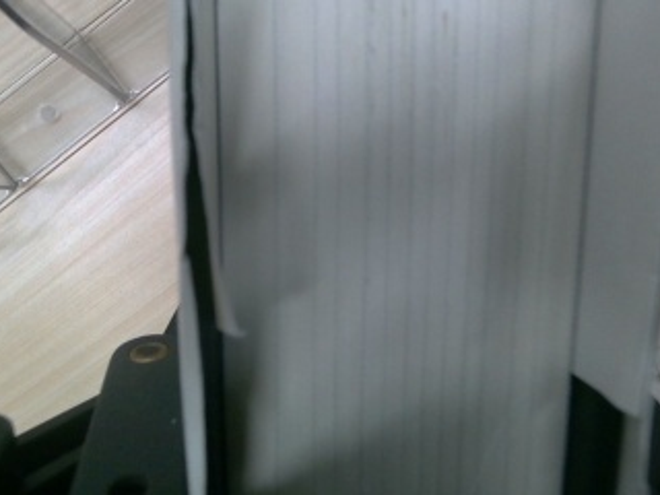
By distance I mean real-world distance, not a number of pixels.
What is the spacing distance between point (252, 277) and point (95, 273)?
0.746 ft

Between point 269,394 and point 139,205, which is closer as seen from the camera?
point 269,394

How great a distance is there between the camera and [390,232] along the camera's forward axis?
0.062m

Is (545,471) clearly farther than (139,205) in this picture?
No

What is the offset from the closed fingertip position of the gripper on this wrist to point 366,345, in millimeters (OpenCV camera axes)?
(5, 6, -50)

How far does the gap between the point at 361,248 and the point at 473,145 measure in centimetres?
2.1

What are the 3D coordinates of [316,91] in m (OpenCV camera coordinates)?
(-0.002, -0.020, 0.059)

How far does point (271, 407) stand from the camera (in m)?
0.063

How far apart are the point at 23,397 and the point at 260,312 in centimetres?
26.7

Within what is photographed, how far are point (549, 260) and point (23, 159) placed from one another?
26.8 centimetres

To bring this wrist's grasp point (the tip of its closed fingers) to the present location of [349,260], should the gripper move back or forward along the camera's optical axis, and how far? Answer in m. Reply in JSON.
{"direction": "back", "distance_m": 0.052}

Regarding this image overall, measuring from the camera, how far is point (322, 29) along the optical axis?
58 millimetres

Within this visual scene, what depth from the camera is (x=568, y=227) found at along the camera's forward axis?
66 mm

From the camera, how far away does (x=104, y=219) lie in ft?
0.812

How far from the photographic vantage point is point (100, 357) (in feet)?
0.838

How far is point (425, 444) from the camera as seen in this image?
0.218ft

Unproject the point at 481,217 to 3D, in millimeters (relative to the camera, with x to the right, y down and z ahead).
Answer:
(21, -4, 64)

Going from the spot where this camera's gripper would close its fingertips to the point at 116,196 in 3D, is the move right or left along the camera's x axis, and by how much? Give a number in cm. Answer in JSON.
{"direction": "left", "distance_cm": 12.3}

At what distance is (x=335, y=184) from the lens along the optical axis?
60 mm

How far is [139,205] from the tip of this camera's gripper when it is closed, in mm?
179

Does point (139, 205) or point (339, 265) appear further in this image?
point (139, 205)

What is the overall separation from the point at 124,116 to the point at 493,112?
0.235m

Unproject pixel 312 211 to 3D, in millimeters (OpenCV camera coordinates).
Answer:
(-2, -5, 60)

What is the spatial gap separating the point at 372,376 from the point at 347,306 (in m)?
0.011

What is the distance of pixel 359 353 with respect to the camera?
6.3cm
